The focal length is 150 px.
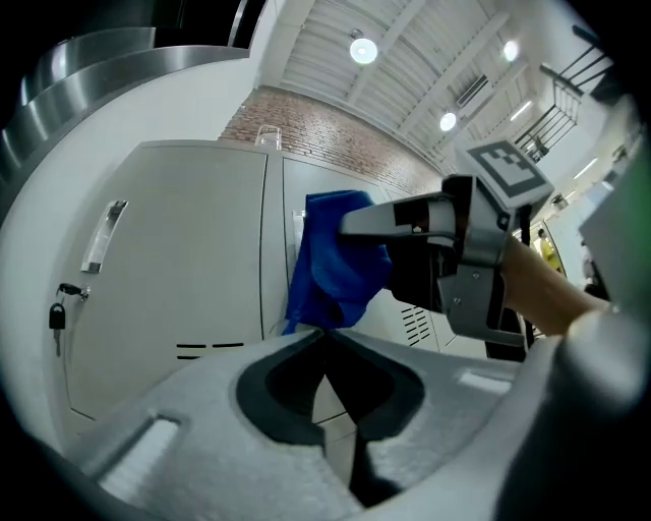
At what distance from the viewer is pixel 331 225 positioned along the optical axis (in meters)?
0.161

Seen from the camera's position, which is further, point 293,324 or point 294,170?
point 294,170

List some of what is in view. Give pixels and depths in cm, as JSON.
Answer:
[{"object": "cloth", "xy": [336, 258], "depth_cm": 14.9}]

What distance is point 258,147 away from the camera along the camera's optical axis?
258 mm

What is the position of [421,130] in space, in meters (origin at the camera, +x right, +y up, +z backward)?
(2.677, 3.621, -3.152)

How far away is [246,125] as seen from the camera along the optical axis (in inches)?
37.56

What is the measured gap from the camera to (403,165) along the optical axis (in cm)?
218.0

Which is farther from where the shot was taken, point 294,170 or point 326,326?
point 294,170

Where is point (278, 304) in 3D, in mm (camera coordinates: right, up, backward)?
(-52, -49, -157)

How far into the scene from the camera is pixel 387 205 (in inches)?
4.72

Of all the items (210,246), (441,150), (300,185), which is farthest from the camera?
(441,150)

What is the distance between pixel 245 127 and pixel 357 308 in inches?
60.64

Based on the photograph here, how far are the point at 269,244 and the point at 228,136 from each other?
49.04 inches

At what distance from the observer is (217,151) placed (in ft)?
0.689

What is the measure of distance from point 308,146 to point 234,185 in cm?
129.8

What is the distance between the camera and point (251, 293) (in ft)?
0.493

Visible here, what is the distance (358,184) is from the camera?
0.343 meters

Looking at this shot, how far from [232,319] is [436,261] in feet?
0.671
